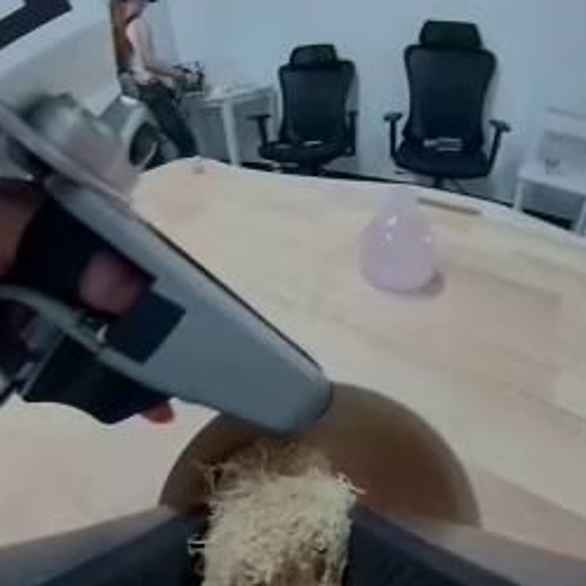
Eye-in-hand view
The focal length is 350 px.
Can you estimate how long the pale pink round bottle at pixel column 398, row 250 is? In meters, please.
Probably 0.099m.
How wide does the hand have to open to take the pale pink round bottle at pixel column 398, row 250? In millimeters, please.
I'd put it at 68mm.
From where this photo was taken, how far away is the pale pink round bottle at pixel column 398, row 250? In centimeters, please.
That's 32.4cm.
